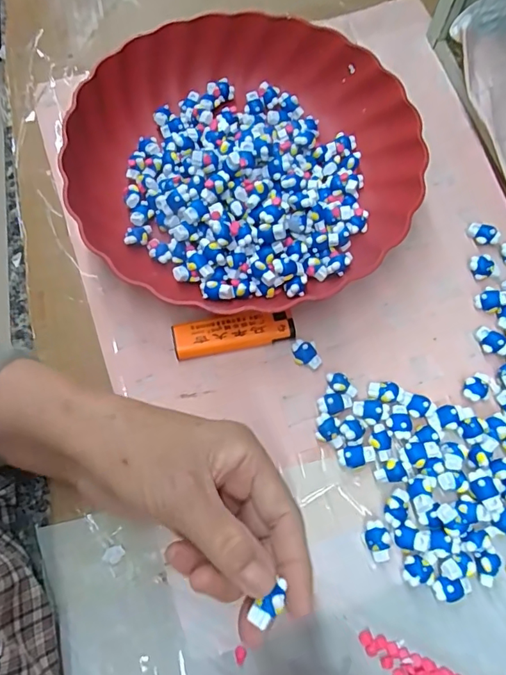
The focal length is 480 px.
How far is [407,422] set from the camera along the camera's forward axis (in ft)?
0.99

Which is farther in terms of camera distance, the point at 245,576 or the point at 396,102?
the point at 396,102

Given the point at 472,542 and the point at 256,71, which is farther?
the point at 256,71

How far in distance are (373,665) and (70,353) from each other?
0.853 ft

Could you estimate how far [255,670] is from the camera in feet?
0.85

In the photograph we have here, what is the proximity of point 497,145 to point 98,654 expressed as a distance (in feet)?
1.43

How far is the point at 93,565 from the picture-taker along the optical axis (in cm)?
27.8

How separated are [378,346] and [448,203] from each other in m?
0.14

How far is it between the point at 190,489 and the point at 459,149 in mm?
346

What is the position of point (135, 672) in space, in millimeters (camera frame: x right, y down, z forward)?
(-64, 183, 259)

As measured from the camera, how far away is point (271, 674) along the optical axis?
25.9 centimetres

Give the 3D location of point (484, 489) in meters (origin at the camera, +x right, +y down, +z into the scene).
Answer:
(0.132, 0.087, 0.279)

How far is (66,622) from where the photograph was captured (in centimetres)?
26.8

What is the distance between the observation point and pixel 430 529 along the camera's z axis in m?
0.28

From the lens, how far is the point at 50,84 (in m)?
0.40

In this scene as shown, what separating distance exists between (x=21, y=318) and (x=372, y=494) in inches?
10.44

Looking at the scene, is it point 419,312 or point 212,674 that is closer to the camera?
point 212,674

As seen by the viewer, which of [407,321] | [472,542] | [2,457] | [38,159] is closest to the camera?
[2,457]

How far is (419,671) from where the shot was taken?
261 millimetres

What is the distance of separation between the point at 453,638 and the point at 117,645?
18.6 cm

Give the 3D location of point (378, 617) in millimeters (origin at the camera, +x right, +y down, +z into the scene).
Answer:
(70, 157, 272)

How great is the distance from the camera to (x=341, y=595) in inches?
10.81

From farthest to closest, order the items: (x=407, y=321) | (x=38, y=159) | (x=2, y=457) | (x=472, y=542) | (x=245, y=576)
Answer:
(x=38, y=159) > (x=407, y=321) > (x=472, y=542) > (x=2, y=457) > (x=245, y=576)
